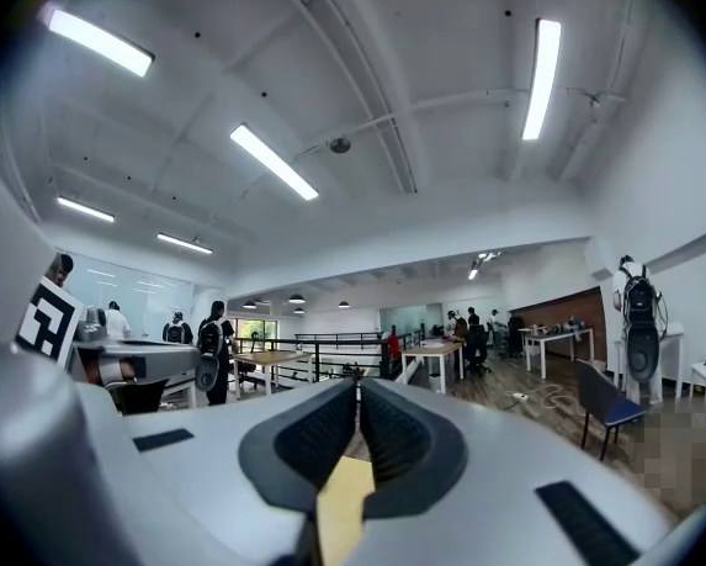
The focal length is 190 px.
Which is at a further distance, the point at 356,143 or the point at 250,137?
the point at 356,143

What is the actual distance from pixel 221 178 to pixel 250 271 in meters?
2.545

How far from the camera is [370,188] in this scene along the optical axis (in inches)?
128.09

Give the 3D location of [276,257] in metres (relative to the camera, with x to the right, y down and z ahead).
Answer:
(-1.861, -0.631, 4.353)

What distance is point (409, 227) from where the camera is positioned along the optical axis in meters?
2.984

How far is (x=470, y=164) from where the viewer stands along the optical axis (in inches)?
94.79

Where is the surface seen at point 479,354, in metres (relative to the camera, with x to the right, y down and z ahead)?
(2.855, 1.617, 3.518)

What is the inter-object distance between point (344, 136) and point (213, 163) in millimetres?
2508

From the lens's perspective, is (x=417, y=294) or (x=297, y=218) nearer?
(x=297, y=218)

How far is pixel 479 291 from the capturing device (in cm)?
491.8

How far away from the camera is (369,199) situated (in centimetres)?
348.4

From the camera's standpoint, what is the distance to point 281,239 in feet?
14.438

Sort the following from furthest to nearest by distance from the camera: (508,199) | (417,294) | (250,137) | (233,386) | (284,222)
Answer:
(417,294)
(284,222)
(233,386)
(508,199)
(250,137)

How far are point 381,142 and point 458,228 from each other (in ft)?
5.613

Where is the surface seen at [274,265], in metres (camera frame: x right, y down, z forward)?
(-1.906, -0.419, 4.318)

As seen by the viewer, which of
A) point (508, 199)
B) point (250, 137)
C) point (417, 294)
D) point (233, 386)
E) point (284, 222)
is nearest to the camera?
point (250, 137)

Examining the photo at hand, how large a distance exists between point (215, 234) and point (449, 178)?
5.796m

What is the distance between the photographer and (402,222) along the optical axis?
3069 millimetres

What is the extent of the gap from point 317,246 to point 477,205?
3.080m

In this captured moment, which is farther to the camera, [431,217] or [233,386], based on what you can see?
[233,386]

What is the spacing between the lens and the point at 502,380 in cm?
273.5

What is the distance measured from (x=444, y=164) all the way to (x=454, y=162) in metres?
0.165

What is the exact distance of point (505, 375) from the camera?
9.600 ft
